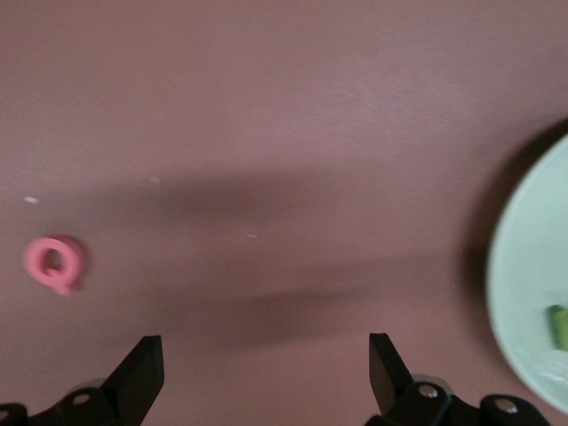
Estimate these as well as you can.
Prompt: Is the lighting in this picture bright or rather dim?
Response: Rather dim, with soft shadows

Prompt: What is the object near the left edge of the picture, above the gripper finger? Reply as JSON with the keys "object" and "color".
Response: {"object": "toy letter Q", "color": "pink"}

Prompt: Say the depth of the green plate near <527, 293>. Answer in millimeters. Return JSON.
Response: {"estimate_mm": 218}

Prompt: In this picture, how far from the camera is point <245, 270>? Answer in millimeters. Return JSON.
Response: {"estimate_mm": 230}

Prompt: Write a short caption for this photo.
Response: Robot gripper above a table with a toy letter and plate

